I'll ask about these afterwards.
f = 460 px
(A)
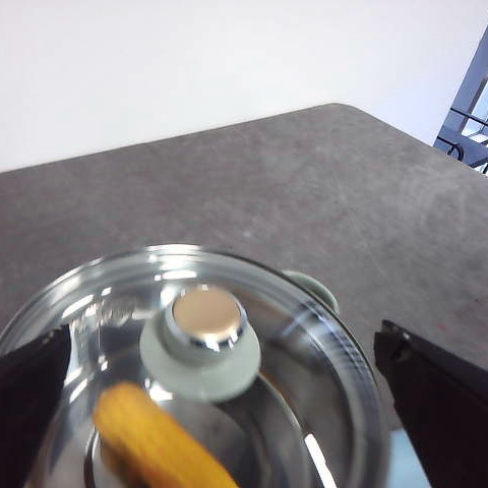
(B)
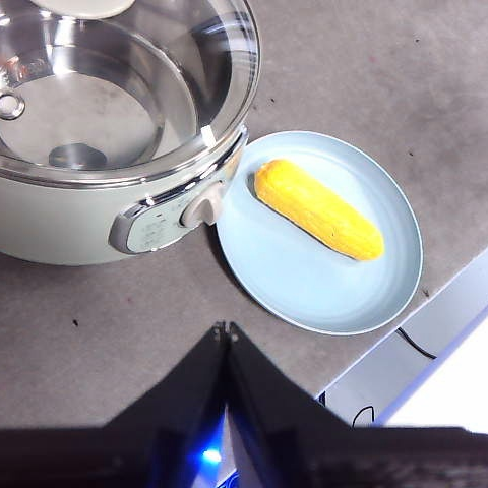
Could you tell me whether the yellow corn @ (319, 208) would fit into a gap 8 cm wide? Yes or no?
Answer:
yes
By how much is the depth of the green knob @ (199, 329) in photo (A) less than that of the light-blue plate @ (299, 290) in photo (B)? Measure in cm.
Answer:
15.1 cm
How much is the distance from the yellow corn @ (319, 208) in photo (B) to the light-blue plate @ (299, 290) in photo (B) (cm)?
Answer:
roughly 7.5 cm
